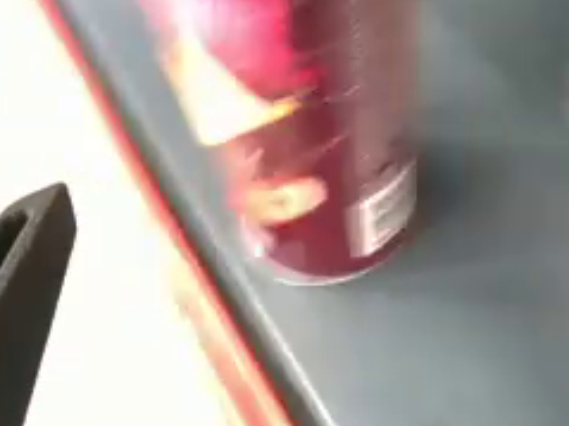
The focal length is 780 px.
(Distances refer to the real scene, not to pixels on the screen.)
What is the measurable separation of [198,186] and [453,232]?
0.10m

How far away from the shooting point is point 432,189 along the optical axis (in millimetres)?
279

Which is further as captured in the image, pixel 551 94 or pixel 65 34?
pixel 65 34

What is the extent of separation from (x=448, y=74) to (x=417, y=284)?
3.86 inches

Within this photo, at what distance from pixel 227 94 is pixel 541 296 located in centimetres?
12.8

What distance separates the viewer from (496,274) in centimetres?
25.4

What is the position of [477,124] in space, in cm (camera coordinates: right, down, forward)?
(7.3, -3.3, 29.4)

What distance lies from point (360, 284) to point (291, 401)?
45 mm

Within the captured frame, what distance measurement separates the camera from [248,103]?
184mm

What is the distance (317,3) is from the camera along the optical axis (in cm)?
16.1

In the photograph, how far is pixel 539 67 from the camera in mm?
306

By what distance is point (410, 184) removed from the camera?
0.25 m

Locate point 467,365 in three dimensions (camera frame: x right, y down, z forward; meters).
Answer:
(0.057, 0.047, 0.238)

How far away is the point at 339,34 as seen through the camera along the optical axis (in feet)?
0.56

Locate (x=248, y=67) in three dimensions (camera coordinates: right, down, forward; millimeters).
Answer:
(-8, -32, 173)

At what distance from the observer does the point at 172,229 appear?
11.41 inches

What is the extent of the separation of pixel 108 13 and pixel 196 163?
0.338 ft

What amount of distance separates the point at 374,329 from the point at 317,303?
0.83 inches

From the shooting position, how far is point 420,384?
237 mm
